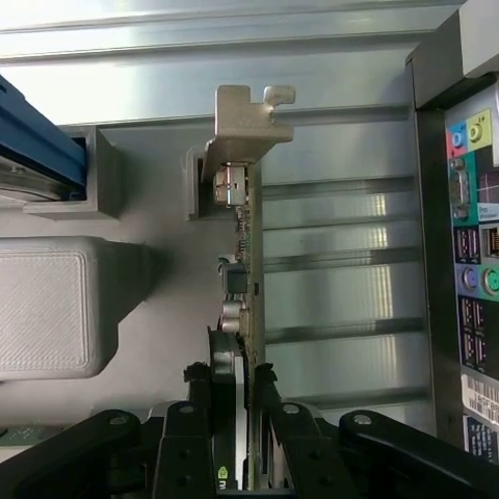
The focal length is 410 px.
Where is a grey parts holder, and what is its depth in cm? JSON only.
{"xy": [50, 298], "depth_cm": 7.9}
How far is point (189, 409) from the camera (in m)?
0.11
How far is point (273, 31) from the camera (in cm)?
22.4
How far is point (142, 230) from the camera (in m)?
0.22
